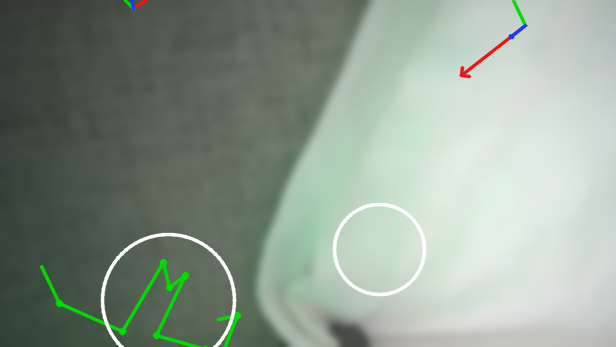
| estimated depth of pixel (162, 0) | 65 mm. |
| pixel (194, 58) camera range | 67 mm. |
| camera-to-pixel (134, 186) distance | 70 mm. |
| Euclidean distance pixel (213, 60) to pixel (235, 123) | 7 mm. |
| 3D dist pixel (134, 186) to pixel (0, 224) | 15 mm. |
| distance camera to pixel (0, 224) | 67 mm. |
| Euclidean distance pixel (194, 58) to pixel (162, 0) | 7 mm. |
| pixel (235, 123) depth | 70 mm. |
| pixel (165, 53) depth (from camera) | 67 mm. |
